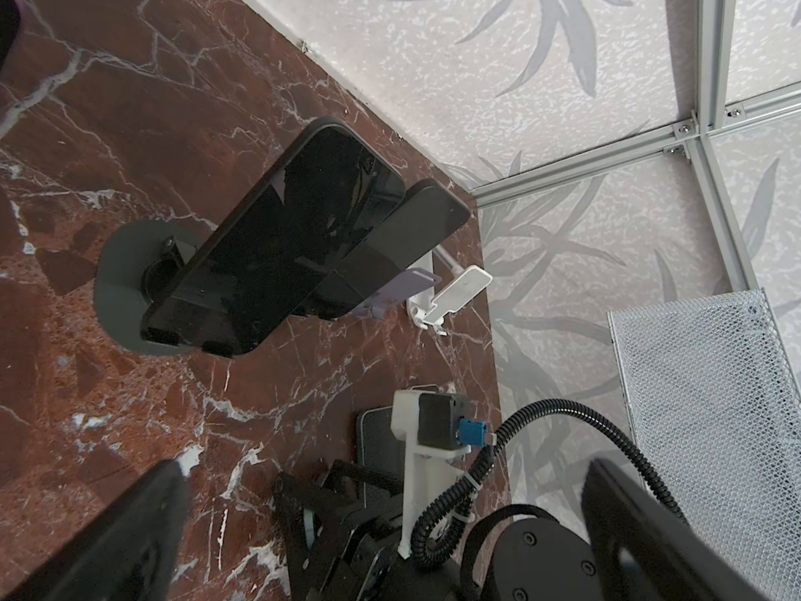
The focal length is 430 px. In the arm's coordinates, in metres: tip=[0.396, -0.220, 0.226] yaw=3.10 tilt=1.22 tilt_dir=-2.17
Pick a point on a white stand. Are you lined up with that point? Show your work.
White stand: pixel (431, 475)
Going straight down, the gripper lands at: (7, 478)
Error right in the image ~ 0.186 m
Error up in the image ~ -0.002 m
Image right, in the arm's axes = (cos(yaw), sin(yaw)) = (cos(3.10), sin(3.10)) = (-0.999, 0.042)
Image up, in the arm's axes = (-sin(yaw), cos(yaw)) = (-0.042, -0.999)
Move = error right * image right + error up * image up = 0.186 * (-0.999, 0.042) + (-0.002) * (-0.042, -0.999) = (-0.186, 0.010) m
New position = tip + move = (0.396, -0.220) + (-0.186, 0.010) = (0.210, -0.210) m
Length of the move = sqrt((-0.186)**2 + 0.010**2) = 0.186 m
Lined up (within 0.02 m)? 0.186 >= 0.02, so no
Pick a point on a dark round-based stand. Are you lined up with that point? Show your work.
Dark round-based stand: pixel (130, 259)
Going straight down, the gripper lands at: (7, 478)
Error right in the image ~ 0.027 m
Error up in the image ~ 0.114 m
Image right, in the arm's axes = (cos(yaw), sin(yaw)) = (cos(3.10), sin(3.10)) = (-0.999, 0.042)
Image up, in the arm's axes = (-sin(yaw), cos(yaw)) = (-0.042, -0.999)
Move = error right * image right + error up * image up = 0.027 * (-0.999, 0.042) + 0.114 * (-0.042, -0.999) = (-0.032, -0.113) m
New position = tip + move = (0.396, -0.220) + (-0.032, -0.113) = (0.364, -0.333) m
Length of the move = sqrt((-0.032)**2 + (-0.113)**2) = 0.117 m
Lined up (within 0.02 m)? 0.117 >= 0.02, so no
